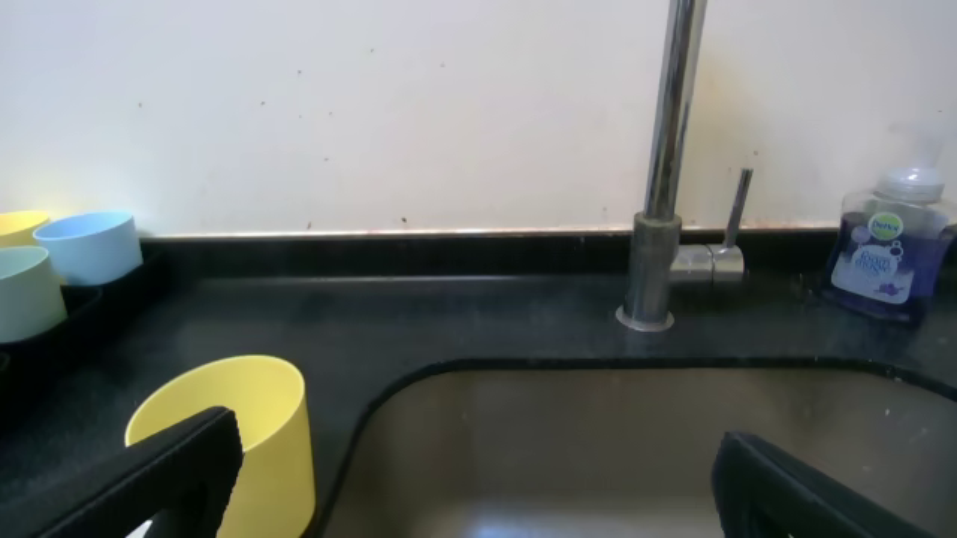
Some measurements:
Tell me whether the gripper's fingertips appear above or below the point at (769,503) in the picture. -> above
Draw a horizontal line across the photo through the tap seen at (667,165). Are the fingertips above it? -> no
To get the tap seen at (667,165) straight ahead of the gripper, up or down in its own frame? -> down
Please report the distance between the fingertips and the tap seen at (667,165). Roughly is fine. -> 335 mm
